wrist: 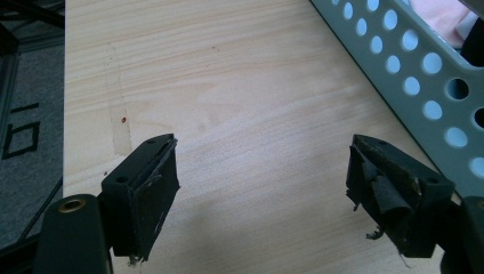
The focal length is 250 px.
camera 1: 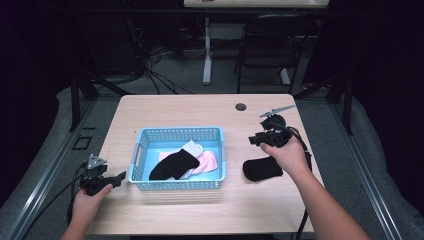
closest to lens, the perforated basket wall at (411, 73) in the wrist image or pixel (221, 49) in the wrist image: perforated basket wall at (411, 73) in the wrist image
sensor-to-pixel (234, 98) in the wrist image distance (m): 0.15
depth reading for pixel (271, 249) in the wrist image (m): 0.11
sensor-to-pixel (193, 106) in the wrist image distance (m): 0.15
